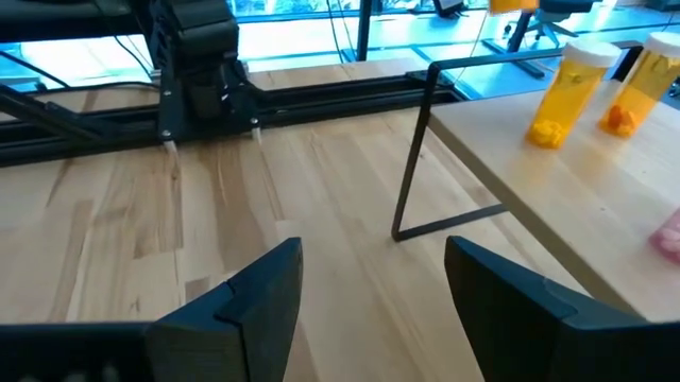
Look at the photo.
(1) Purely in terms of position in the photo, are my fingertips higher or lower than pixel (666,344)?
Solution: higher
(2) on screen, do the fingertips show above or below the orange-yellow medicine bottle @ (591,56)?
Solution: below
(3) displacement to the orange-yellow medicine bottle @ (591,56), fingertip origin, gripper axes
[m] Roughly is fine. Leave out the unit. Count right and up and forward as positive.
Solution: [0.12, 0.06, 0.10]
